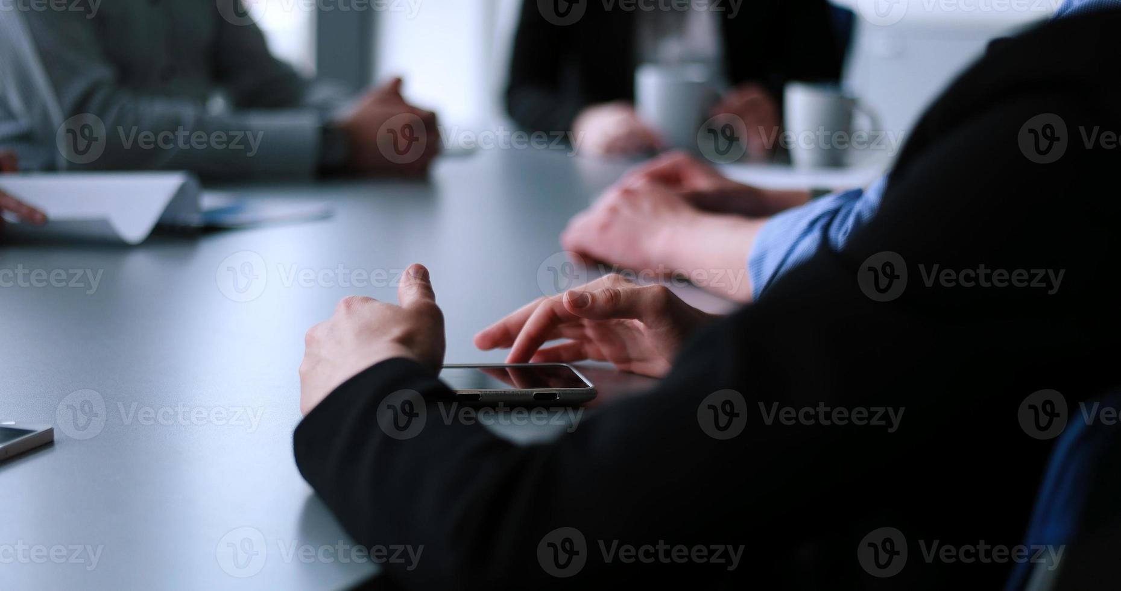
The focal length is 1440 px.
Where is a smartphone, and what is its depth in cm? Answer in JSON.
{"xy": [519, 383], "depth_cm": 99.2}
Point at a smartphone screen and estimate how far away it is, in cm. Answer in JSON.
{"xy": [512, 378], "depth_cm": 100.3}
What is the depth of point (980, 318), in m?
0.77
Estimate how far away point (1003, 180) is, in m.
0.77
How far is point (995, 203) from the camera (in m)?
0.77
